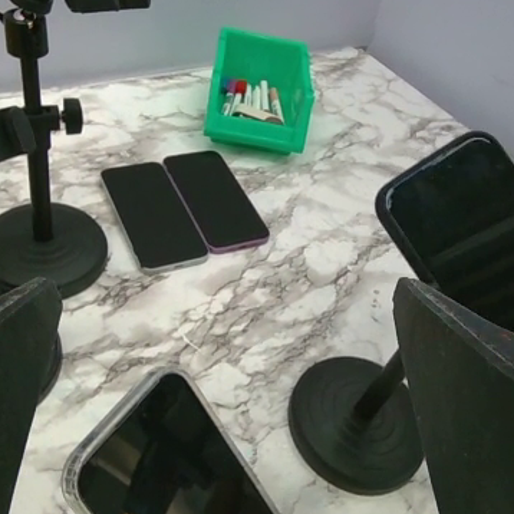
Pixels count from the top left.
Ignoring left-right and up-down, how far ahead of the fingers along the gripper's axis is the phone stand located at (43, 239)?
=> about 223 mm
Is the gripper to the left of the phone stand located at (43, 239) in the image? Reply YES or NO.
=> NO
